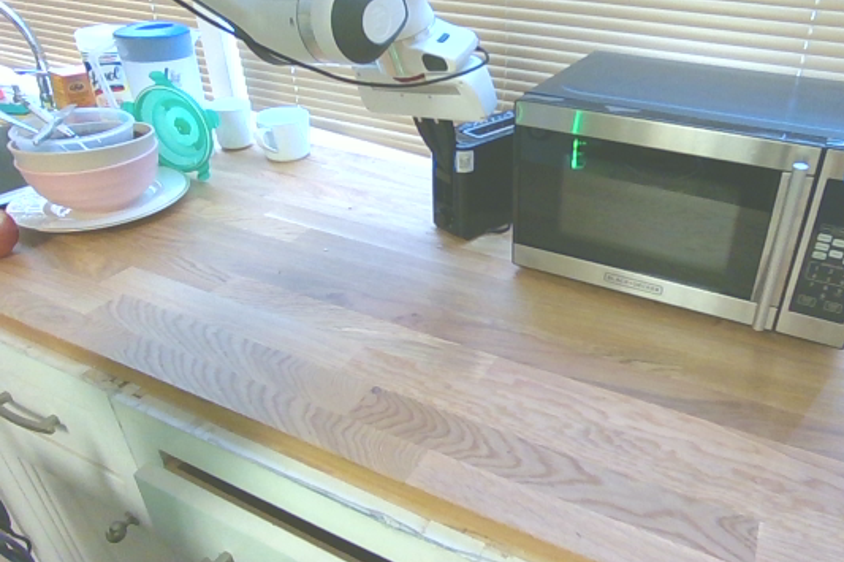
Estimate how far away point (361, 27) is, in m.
0.631
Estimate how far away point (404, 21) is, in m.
0.676
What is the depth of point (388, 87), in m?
0.824
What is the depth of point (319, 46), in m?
0.646
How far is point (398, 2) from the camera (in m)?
0.662
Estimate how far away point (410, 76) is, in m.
0.776
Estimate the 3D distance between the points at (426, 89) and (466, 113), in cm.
6.0
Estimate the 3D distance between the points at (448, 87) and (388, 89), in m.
0.097
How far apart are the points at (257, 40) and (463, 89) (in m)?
0.237
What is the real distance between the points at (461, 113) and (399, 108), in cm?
9.9
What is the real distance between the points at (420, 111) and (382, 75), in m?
0.066
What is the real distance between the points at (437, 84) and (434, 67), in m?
0.044
